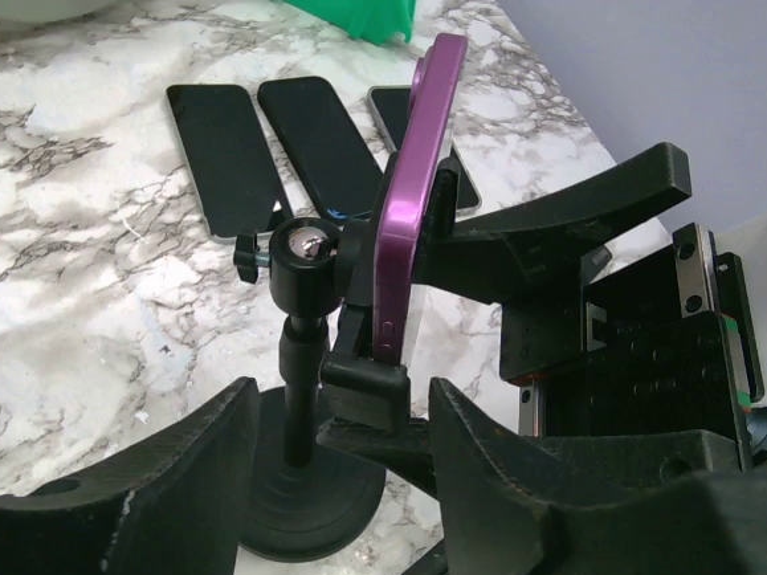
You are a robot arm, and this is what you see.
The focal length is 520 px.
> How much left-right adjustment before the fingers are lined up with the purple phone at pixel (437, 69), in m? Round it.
0.02 m to the right
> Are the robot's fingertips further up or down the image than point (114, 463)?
up
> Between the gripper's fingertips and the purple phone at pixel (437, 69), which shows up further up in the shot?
the purple phone at pixel (437, 69)
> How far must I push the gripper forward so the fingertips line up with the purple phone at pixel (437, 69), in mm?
38 mm
